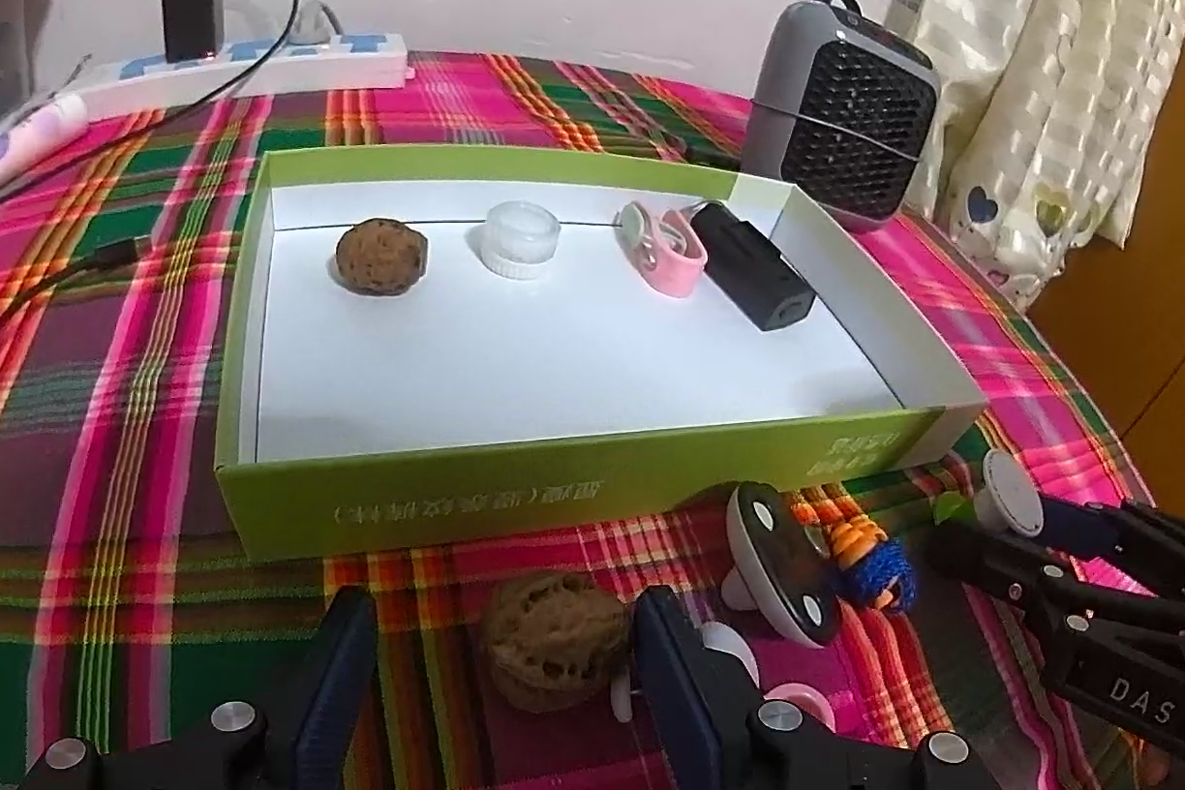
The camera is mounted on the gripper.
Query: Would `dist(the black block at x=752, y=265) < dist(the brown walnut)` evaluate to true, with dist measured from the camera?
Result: No
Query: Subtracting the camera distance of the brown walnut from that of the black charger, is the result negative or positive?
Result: Positive
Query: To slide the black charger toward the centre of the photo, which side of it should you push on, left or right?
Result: Left
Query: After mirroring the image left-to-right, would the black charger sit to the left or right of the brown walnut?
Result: Right
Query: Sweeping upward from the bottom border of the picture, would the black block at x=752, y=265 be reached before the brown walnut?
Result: No
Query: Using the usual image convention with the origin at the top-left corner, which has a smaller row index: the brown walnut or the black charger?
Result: The black charger
